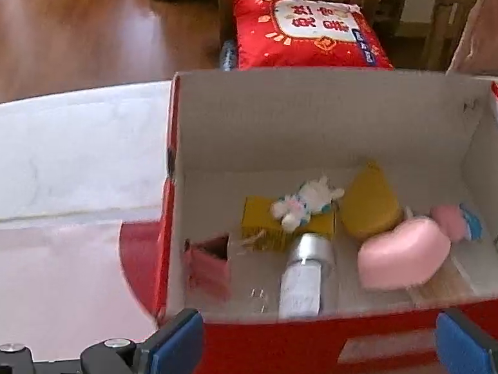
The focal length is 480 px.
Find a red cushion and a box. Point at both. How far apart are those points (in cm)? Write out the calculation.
Red cushion: pixel (277, 29), depth ≈ 100.9 cm
Box: pixel (267, 131), depth ≈ 40.1 cm
Offset across the image ≈ 32.0 cm
Depth offset = 100.9 - 40.1 = 60.8 cm
Distance = sqrt(offset across the image^2 + depth offset^2) = sqrt(32.0^2 + 60.8^2) = 68.7 cm
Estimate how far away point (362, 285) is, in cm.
35.1
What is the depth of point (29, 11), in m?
2.097
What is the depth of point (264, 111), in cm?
38.8
